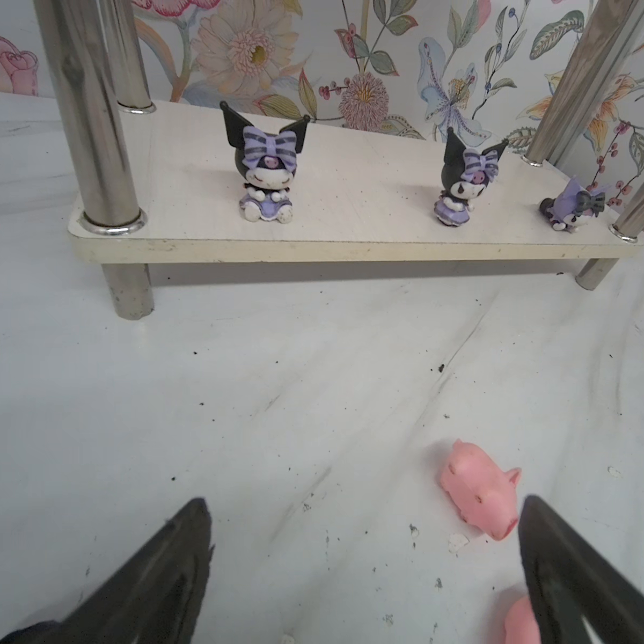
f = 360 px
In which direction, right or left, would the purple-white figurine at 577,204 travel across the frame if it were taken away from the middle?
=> right
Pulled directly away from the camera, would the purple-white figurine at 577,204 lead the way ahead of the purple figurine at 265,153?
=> yes
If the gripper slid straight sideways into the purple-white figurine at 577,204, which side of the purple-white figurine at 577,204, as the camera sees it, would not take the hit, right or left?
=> right
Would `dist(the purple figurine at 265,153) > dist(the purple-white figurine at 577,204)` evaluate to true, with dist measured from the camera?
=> no
